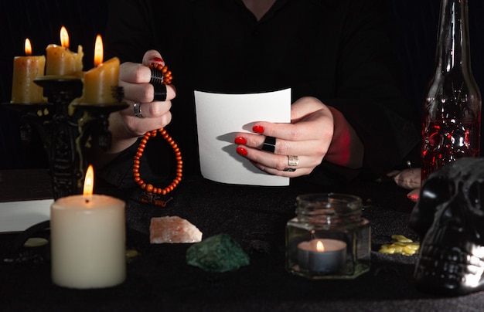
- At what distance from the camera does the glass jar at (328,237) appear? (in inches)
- Somewhere near 38.9 in.
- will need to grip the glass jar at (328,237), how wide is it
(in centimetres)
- Just about 8.2 cm.
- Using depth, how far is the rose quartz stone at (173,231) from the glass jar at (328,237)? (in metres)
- Around 0.192 m.
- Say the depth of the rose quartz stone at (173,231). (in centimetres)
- 109.6 cm, roughly.
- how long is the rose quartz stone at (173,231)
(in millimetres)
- Approximately 57 mm.
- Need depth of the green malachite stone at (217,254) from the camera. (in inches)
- I'd estimate 38.8 in.
